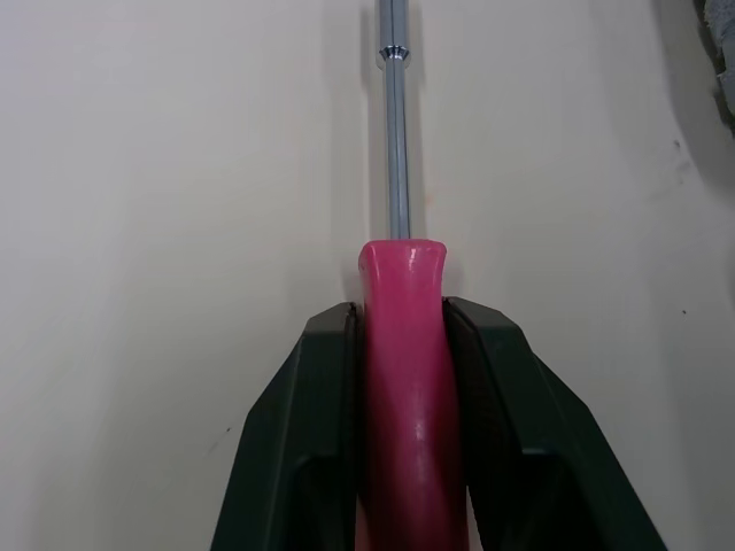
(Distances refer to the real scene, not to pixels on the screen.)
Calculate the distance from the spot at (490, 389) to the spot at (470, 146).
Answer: About 7 centimeters
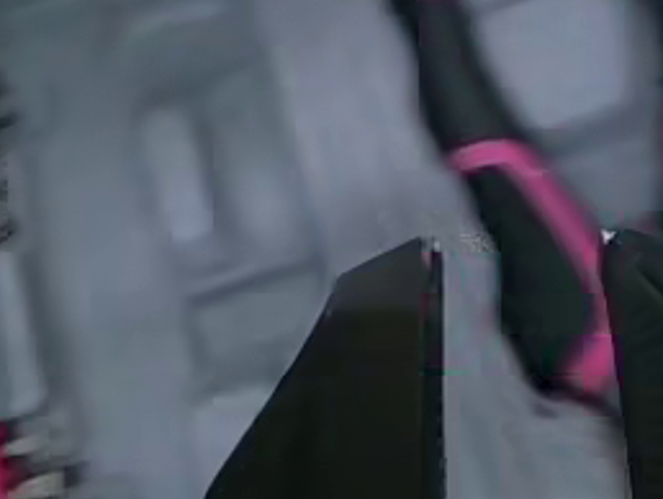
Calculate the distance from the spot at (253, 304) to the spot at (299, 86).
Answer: About 4 centimeters
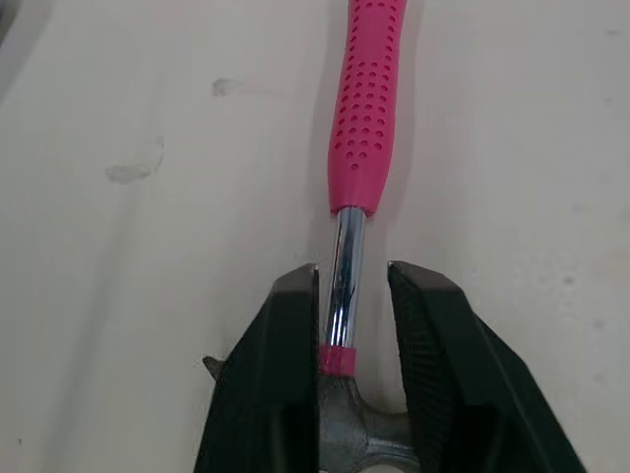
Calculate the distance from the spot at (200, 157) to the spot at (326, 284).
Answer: About 7 centimeters
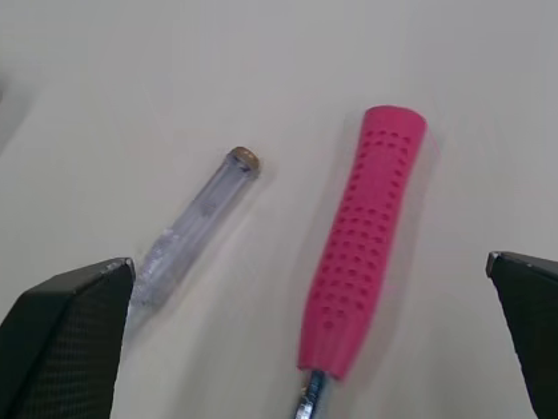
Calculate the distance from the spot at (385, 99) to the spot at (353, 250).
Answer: About 8 centimeters
